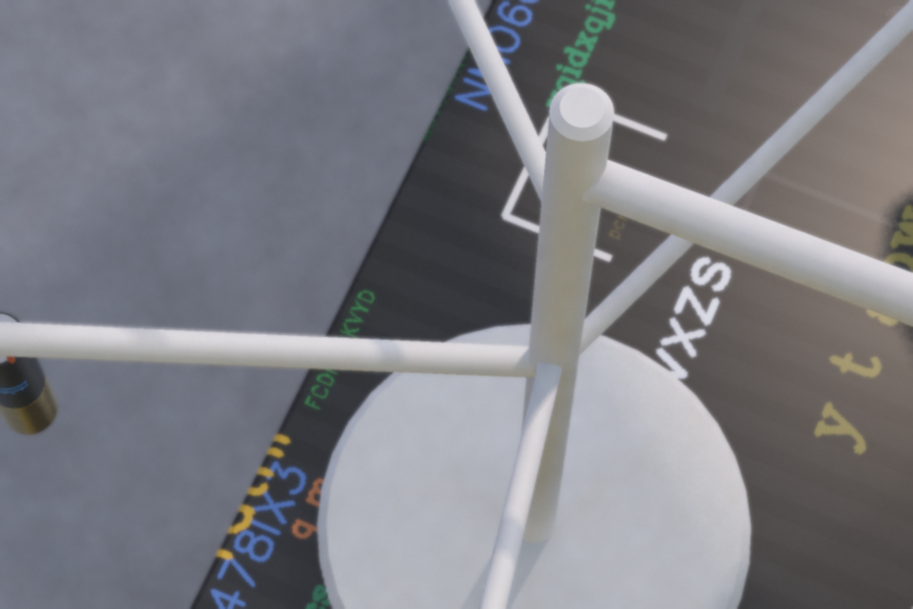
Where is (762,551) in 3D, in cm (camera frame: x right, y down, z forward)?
(9.6, 7.7, 73.7)

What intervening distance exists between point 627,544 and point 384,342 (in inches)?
6.84

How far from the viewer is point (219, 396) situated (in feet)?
5.248

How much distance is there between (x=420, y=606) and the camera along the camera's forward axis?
2.349 feet

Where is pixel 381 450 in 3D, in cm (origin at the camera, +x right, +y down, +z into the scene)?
(-2.3, 4.6, 73.5)

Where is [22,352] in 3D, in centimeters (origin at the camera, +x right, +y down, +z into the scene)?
(-10.1, 1.1, 54.5)

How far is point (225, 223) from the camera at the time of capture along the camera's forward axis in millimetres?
1648

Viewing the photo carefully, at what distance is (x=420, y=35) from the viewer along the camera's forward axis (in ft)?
5.594

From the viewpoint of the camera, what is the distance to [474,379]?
2.441 ft

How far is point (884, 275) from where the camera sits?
1.502 ft

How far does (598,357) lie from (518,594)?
0.268 feet

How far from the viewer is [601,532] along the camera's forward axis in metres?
0.725

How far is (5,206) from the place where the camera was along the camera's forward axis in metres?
1.652

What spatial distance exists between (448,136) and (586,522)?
0.147m

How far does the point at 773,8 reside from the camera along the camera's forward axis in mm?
811

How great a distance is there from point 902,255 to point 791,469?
8.5 cm

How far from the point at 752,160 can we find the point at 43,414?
0.626ft

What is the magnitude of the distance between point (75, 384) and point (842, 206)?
911 millimetres
